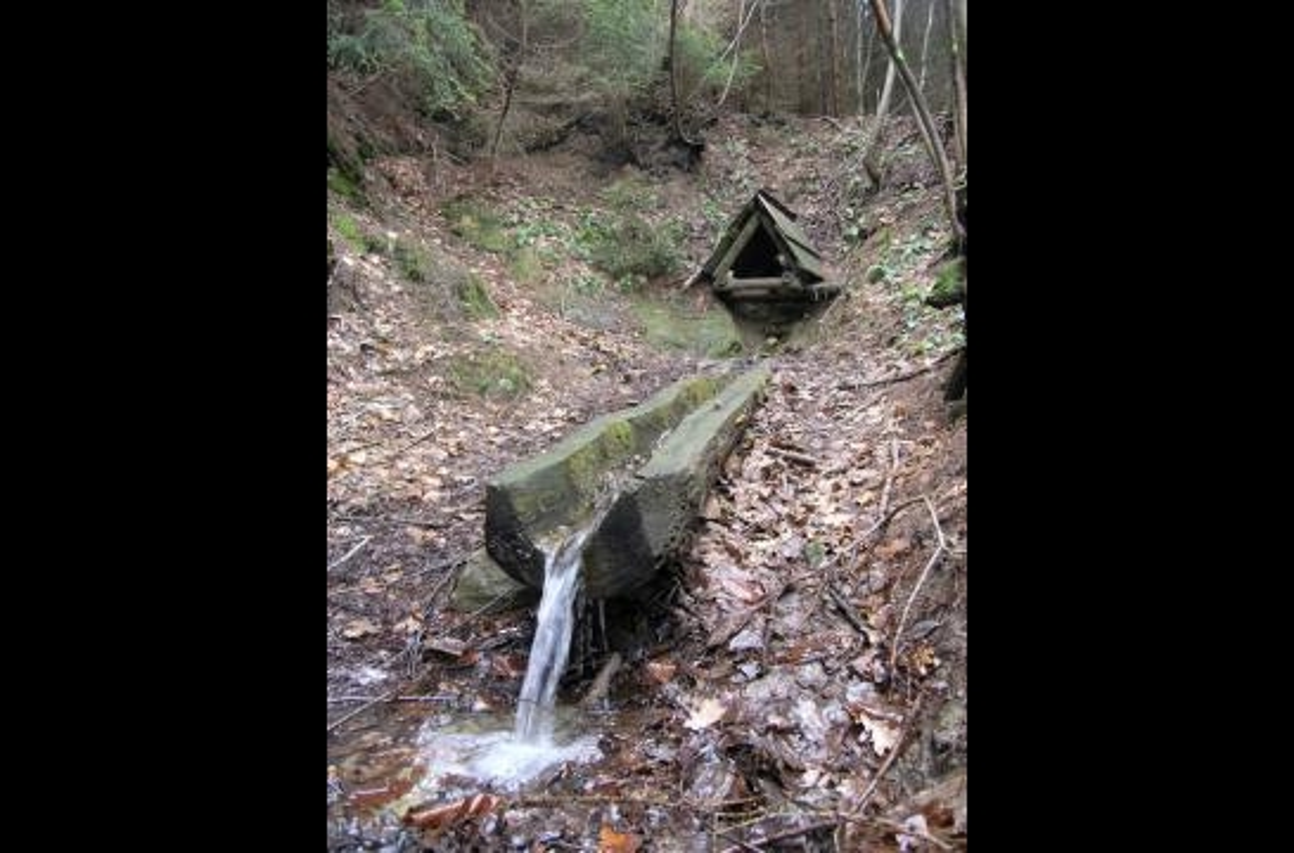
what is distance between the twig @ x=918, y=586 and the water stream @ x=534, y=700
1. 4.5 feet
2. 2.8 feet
2. 2.8 feet
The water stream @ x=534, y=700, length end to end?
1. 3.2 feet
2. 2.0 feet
2. 2.0 feet
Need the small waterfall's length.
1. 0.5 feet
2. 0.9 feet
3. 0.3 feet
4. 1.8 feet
4. 1.8 feet
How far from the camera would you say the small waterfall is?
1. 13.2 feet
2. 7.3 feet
2. 7.3 feet
